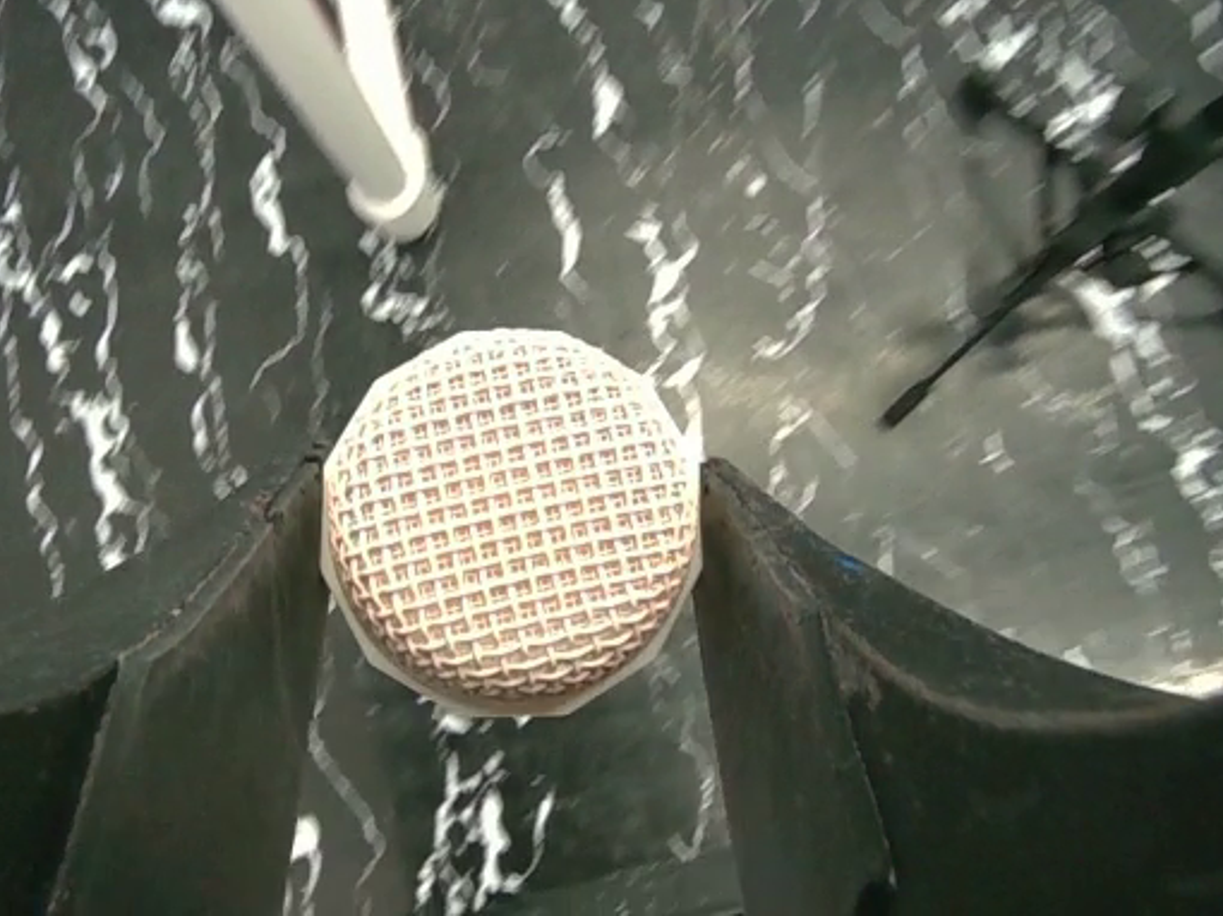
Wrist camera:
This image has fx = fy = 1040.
**What would you say the width of the pink microphone is? Report lengths in metres. No need to be exact. Format: JSON**
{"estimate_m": 0.05}

